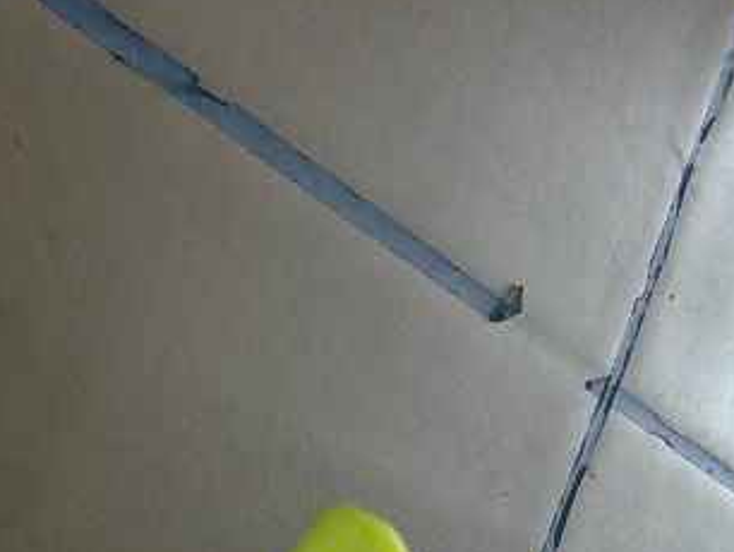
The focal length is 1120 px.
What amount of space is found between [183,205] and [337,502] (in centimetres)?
13.1

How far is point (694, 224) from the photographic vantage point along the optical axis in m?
0.56

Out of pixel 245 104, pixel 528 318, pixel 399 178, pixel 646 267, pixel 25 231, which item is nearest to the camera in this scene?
pixel 25 231

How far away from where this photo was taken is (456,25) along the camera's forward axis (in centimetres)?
42.2

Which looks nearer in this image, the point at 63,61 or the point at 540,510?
the point at 63,61

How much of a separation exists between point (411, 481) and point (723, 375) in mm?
232

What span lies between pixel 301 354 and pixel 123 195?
0.09m

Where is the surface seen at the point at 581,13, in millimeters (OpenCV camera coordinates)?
(86, -106, 474)

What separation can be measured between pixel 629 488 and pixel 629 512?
0.040 ft

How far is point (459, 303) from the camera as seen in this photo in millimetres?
442

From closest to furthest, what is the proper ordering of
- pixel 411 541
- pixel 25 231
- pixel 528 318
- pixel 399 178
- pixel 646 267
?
1. pixel 25 231
2. pixel 399 178
3. pixel 411 541
4. pixel 528 318
5. pixel 646 267

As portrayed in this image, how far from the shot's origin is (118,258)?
328 mm

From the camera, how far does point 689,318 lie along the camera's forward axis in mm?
565

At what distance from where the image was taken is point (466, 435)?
0.45m

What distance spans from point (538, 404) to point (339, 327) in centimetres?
12.7

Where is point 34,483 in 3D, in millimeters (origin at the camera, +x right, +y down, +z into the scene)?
(-97, 61, 316)

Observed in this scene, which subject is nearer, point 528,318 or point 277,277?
point 277,277

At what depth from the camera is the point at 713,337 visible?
584 millimetres

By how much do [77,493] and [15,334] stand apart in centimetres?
5.4

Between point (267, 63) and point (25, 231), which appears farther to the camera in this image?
point (267, 63)

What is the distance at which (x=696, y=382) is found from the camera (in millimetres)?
578

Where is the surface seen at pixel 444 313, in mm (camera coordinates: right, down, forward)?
(30, 14, 437)

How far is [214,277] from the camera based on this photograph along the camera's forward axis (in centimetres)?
35.4
